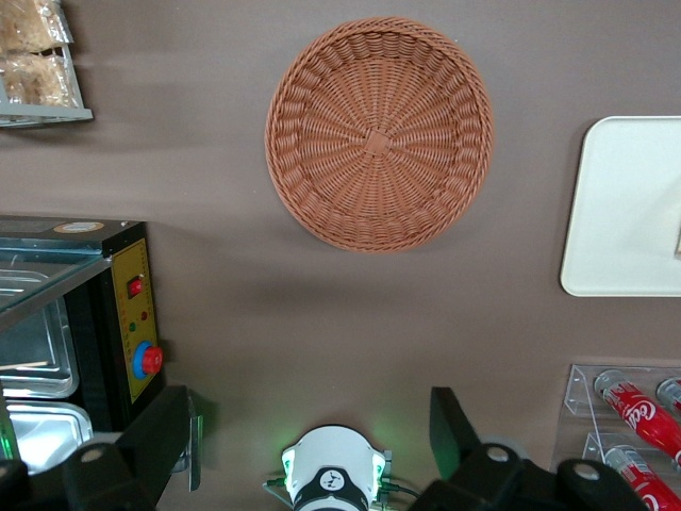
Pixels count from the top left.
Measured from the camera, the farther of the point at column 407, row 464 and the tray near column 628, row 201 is the point at column 407, row 464.
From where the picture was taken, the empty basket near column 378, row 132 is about 22.3 inches away.
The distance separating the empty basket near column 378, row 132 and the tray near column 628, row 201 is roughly 15.0 inches.
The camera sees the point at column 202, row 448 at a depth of 30.2 inches.
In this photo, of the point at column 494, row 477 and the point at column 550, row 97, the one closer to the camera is the point at column 494, row 477.
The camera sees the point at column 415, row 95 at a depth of 21.6 inches.
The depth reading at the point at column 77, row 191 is 24.4 inches.
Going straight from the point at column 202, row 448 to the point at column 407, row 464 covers 15.0 inches.
